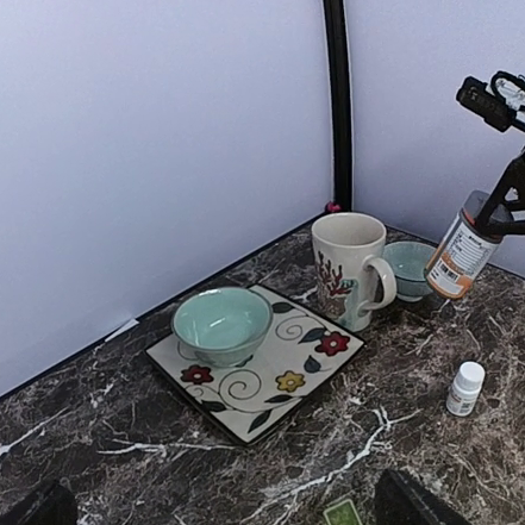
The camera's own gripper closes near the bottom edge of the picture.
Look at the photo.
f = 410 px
How far ahead along the tool axis is the flowered square plate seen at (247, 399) from the TCP? Answer: 11.7in more.
Which way should the end effector shift to line up with the flowered square plate, left or right? Answer: Hmm, right.
please estimate depth for the pale green bowl seen at (223, 324) Answer: I'd say 20.3in.
